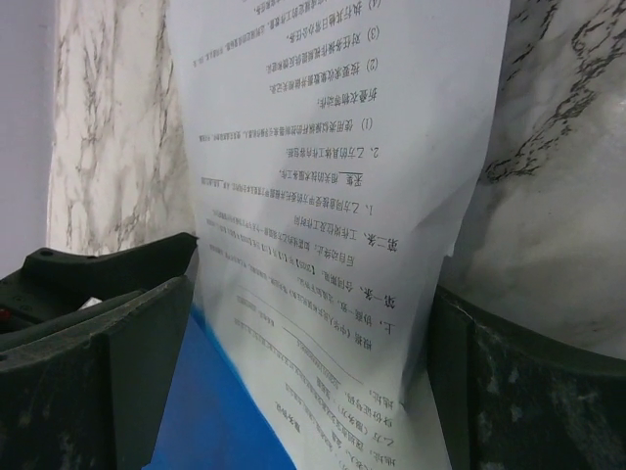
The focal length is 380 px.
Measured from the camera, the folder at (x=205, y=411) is 31.6cm away.
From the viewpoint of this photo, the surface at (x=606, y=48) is 9.8cm away.
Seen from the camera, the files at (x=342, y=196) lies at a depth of 14.9cm.
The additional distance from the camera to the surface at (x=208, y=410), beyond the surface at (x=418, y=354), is 17.6cm.
